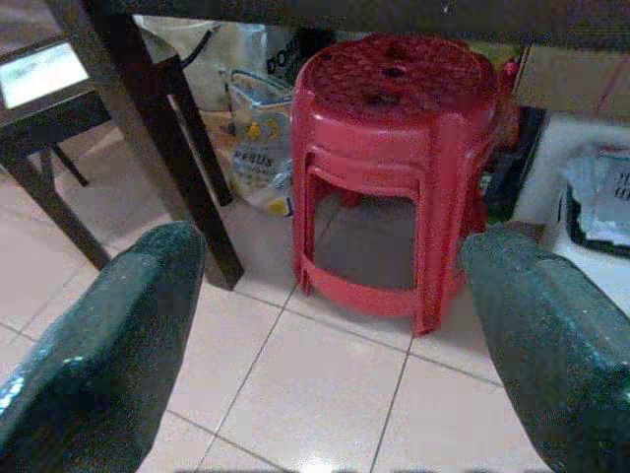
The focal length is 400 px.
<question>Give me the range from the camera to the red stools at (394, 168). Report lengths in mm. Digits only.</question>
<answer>535</answer>
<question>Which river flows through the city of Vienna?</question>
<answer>The Danube flows through Vienna.</answer>
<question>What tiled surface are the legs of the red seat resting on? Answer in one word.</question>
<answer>Floor</answer>
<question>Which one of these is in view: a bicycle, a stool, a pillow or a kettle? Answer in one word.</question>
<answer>Stool</answer>
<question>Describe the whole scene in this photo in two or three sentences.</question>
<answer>Red plastic stools are stacked on a pale tiled floor, beneath the edge of a dark table. Plastic bags and other items are stored behind and beside them. Two dark, shiny gripper fingers reach in from the left and right sides of the view.</answer>
